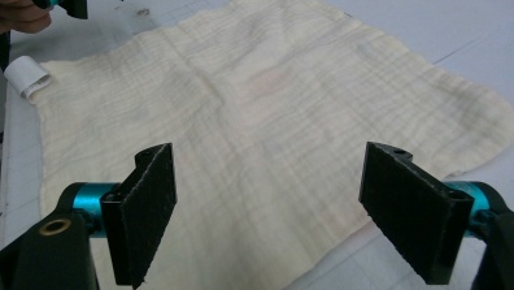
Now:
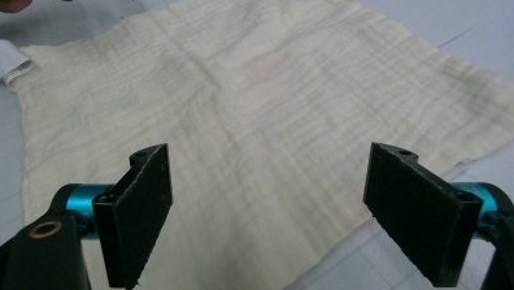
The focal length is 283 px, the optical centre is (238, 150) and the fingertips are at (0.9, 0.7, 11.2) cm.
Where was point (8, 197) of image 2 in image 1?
[27, 202]
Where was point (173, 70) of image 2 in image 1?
[180, 85]
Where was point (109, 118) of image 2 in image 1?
[121, 130]
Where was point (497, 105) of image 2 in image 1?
[488, 120]
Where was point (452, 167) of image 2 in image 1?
[443, 178]
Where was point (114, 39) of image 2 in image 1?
[127, 55]
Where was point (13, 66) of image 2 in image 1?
[33, 81]
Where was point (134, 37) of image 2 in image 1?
[145, 52]
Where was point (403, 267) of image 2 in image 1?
[393, 274]
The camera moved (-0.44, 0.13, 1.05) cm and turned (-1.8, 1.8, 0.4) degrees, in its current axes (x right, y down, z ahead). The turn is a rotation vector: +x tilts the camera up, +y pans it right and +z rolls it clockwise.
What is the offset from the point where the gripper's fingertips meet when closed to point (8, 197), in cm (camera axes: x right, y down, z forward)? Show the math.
Same point in image 1: (27, 202)
Lens distortion: small
Corrected for the turn = (27, 202) rotated by (1.8, -1.8, -0.4) degrees = (14, 196)
Disparity in x = 14 - 8 = 6 px, too small to triangulate
Depth ≈ 17.4 cm
Right of the camera ≈ -14.3 cm
Down from the camera ≈ 2.9 cm
Offset = (right, down, depth) - fingertips = (-14.3, 2.9, 17.4) - (0.9, 0.7, 11.2) = (-15.2, 2.2, 6.2) cm
If I closed now, would that point be between the fingertips? no
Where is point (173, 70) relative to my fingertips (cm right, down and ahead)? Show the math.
Same point in image 1: (180, 85)
Lens distortion: small
Corrected for the turn = (180, 85) rotated by (1.8, -1.8, -0.4) degrees = (170, 76)
Disparity in y = 76 - 70 = 6 px, too small to triangulate
Depth ≈ 23.0 cm
Right of the camera = (x - centre x) · depth / focal length = (173 - 238) · 23.0 / 283 = -5.3 cm
Down from the camera = (y - centre y) · depth / focal length = (70 - 150) · 23.0 / 283 = -6.5 cm
Offset = (right, down, depth) - fingertips = (-5.3, -6.5, 23.0) - (0.9, 0.7, 11.2) = (-6.2, -7.2, 11.8) cm
If I closed now, would that point be between the fingertips? no
